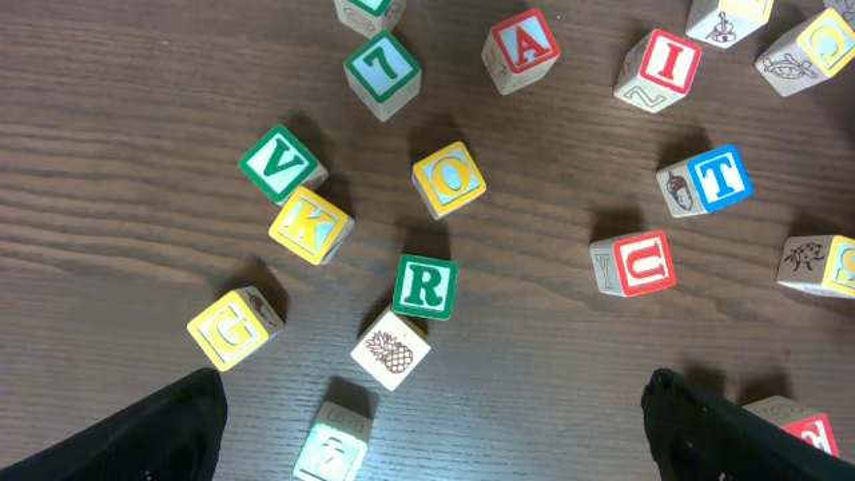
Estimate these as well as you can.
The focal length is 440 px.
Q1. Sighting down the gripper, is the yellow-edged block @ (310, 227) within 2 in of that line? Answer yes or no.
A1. no

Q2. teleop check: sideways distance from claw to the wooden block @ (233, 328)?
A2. left by 4 in

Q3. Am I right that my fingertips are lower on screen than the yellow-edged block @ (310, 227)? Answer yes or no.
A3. yes

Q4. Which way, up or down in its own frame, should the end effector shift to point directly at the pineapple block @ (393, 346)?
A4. down

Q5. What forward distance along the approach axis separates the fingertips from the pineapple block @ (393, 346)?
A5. about 4 in

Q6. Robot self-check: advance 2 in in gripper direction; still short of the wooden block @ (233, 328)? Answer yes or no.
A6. yes

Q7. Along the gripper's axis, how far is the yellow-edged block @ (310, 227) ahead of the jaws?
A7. about 5 in

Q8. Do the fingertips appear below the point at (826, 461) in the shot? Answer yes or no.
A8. no

